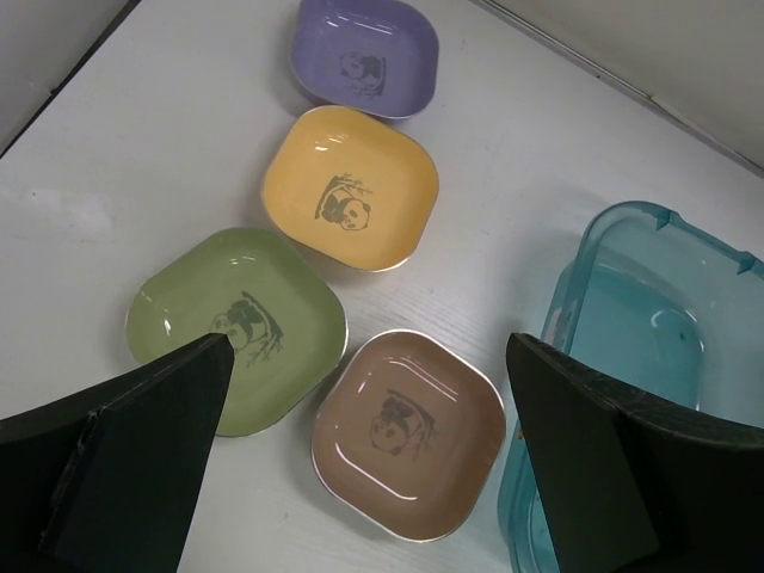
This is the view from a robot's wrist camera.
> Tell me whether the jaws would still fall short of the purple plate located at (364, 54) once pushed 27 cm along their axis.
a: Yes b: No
a
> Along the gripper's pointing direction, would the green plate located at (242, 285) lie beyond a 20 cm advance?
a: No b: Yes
a
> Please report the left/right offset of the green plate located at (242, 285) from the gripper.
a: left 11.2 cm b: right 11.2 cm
a
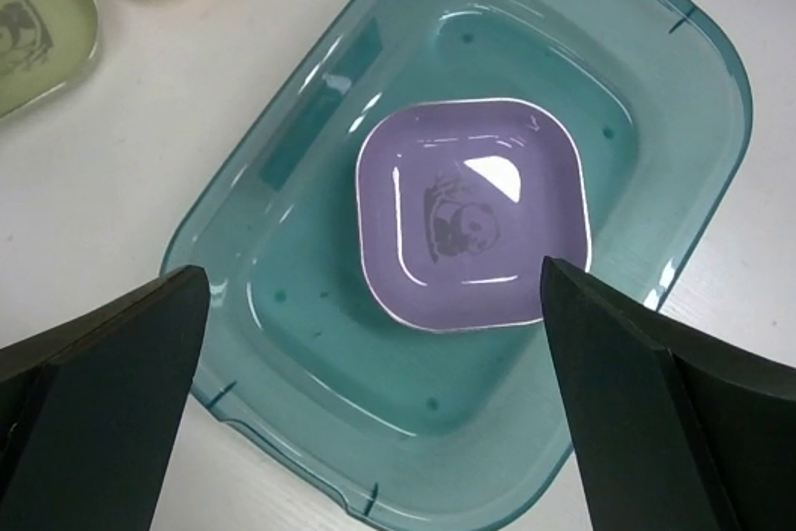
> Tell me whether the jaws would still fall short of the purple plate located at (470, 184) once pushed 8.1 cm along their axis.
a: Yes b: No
a
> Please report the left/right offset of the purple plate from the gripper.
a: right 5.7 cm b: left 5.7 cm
a
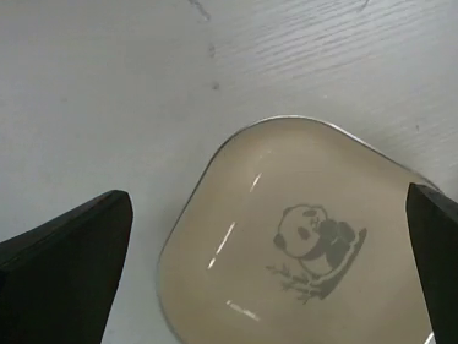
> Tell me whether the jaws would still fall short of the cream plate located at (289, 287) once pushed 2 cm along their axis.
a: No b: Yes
b
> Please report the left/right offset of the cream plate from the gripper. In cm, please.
Right 0.8 cm
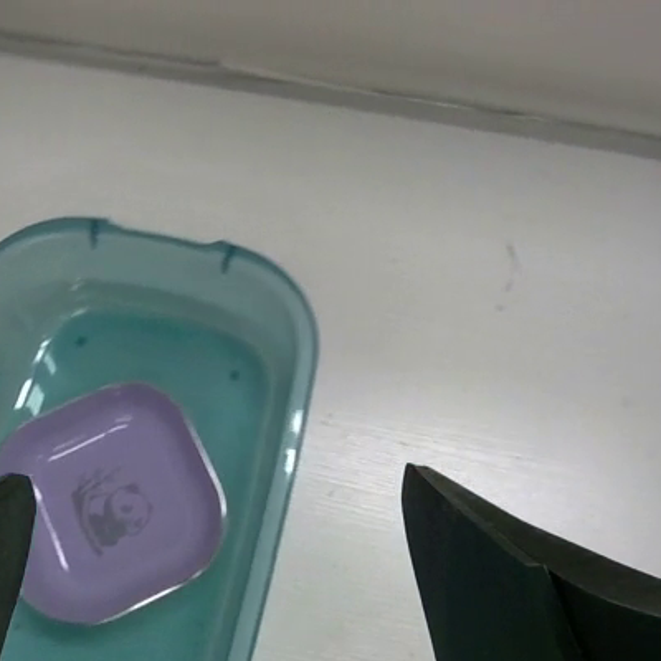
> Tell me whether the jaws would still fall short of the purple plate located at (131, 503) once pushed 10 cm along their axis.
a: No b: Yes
b
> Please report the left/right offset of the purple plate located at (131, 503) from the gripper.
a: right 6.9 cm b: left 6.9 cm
b
